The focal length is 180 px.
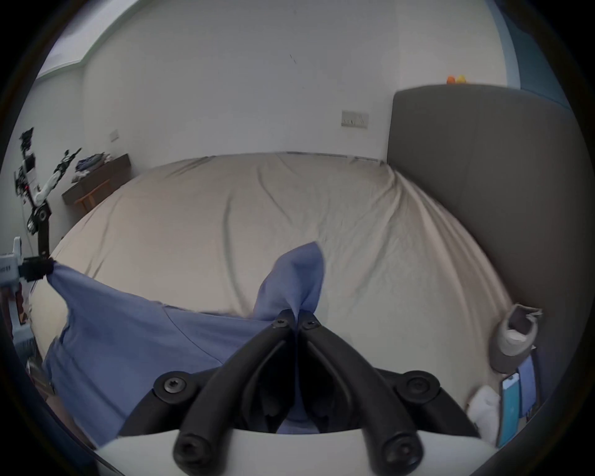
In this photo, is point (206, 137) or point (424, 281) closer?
point (424, 281)

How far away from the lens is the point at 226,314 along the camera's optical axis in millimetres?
237

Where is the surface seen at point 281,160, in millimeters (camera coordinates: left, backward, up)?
(85, -889, 421)

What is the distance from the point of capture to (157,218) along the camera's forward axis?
45.4 cm

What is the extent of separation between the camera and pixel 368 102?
81.3 cm

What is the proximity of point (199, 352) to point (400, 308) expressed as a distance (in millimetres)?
308

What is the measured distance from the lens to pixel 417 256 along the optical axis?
32.5 cm

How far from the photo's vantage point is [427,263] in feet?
1.01

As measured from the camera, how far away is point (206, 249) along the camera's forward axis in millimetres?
349

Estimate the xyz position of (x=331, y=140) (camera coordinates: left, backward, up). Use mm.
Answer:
(-215, -1000, 627)

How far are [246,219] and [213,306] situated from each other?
24.6 cm

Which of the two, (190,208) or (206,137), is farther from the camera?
(206,137)

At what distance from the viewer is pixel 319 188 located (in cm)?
58.0

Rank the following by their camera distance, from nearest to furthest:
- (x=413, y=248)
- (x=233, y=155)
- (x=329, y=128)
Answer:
1. (x=413, y=248)
2. (x=329, y=128)
3. (x=233, y=155)

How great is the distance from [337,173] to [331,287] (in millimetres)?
583

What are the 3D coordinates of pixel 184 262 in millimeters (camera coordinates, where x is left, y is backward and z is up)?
(235, -317, -49)

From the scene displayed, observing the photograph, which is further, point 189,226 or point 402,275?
point 189,226

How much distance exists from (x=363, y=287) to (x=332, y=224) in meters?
0.18

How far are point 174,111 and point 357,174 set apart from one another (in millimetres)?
1341

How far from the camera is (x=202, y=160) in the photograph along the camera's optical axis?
1.01 metres

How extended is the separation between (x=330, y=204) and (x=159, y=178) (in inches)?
39.71

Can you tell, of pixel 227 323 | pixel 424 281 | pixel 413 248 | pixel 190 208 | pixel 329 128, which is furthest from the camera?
pixel 329 128

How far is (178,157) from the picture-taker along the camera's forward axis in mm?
1090
